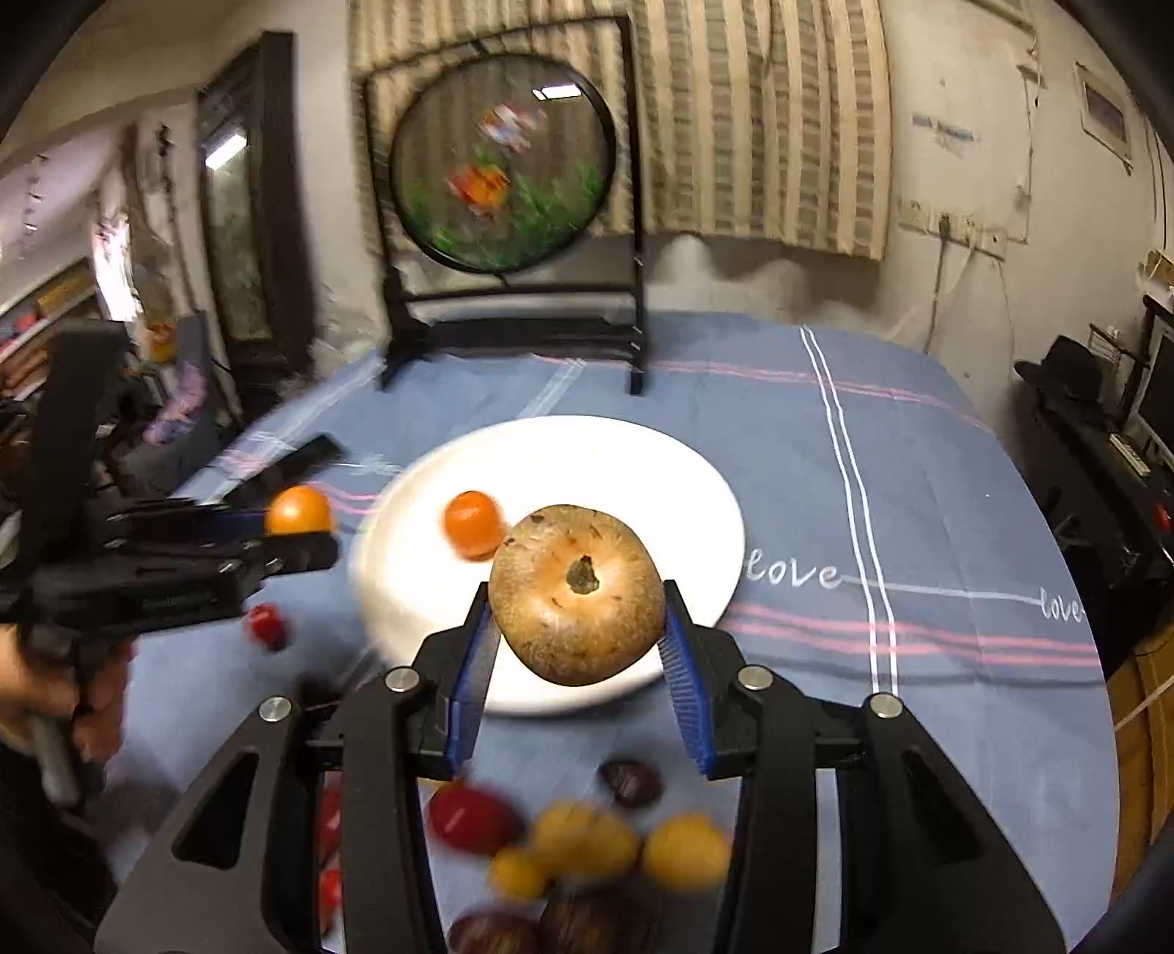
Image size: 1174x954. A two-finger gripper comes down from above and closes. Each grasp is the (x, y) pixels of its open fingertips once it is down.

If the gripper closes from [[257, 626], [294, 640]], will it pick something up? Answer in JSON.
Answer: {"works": true}

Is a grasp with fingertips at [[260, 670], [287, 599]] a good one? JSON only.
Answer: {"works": true}

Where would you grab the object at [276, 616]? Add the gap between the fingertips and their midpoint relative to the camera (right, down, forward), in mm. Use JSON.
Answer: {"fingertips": [[252, 658], [296, 610]], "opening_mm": 52, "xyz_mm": [-218, 110, 253]}

